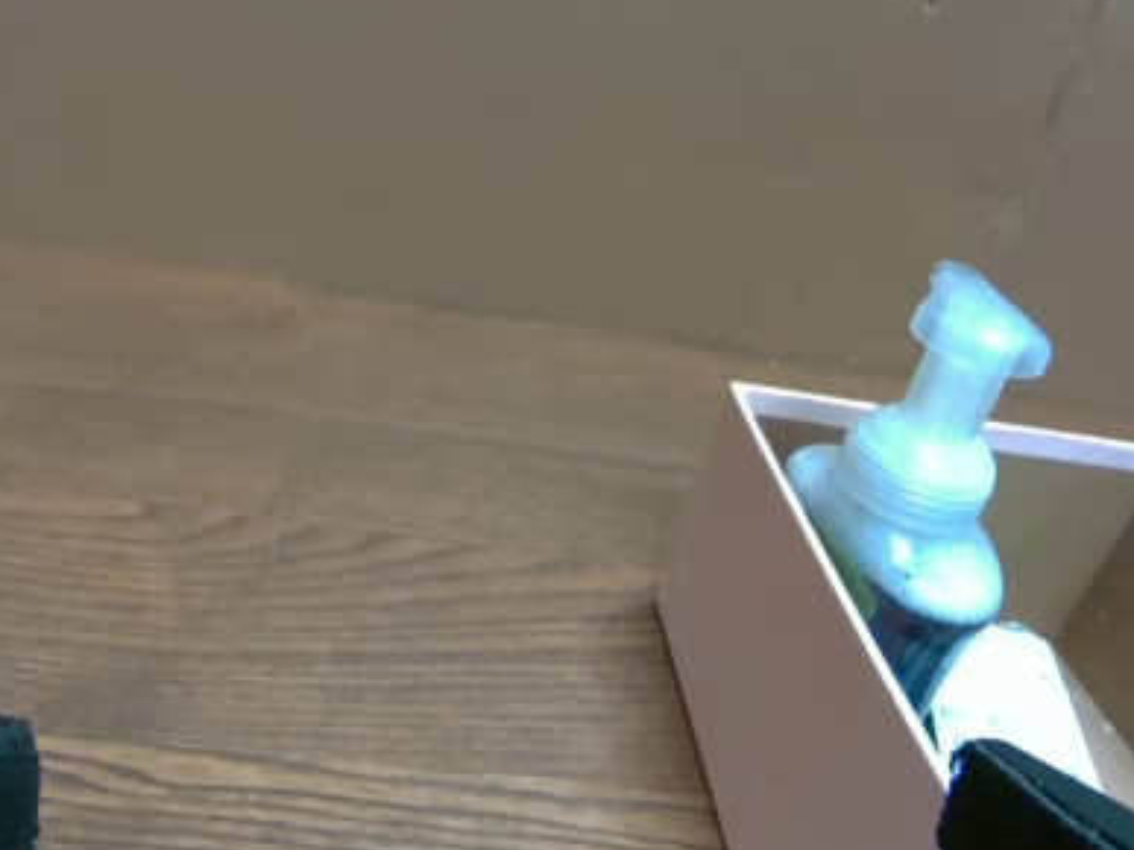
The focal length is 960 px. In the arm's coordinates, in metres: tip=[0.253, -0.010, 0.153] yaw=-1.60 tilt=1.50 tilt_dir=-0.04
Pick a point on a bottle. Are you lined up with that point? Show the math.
Bottle: pixel (924, 479)
Where the gripper would land, going straight down: below the picture
Gap right in the picture ≈ 0.135 m
Gap up in the picture ≈ 0.161 m
Picture right, in the arm's axes = (cos(yaw), sin(yaw)) = (cos(-1.60), sin(-1.60)) = (-0.029, -1.000)
Picture up, in the arm's axes = (-sin(yaw), cos(yaw)) = (1.000, -0.029)
Move = gap right × picture right + gap up × picture up = 0.135 × (-0.029, -1.000) + 0.161 × (1.000, -0.029) = (0.157, -0.140) m
New position = tip + move = (0.253, -0.010) + (0.157, -0.140) = (0.410, -0.150) m
Distance to move = √(0.157² + (-0.140)²) = 0.210 m
Lined up (within 0.02 m)? 0.210 ≥ 0.02, so no
